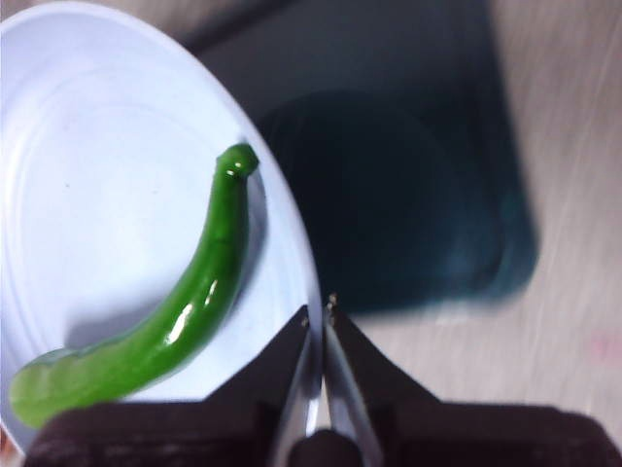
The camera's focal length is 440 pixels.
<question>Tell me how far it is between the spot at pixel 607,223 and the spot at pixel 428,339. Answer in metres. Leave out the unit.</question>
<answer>0.085</answer>
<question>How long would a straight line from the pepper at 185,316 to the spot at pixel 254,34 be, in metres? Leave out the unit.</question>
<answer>0.146</answer>
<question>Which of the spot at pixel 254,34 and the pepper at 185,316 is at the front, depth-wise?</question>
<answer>pepper at 185,316</answer>
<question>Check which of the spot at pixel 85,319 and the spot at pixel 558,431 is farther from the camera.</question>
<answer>spot at pixel 85,319</answer>
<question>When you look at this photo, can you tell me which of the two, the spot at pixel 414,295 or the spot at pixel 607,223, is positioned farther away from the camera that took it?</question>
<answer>spot at pixel 414,295</answer>
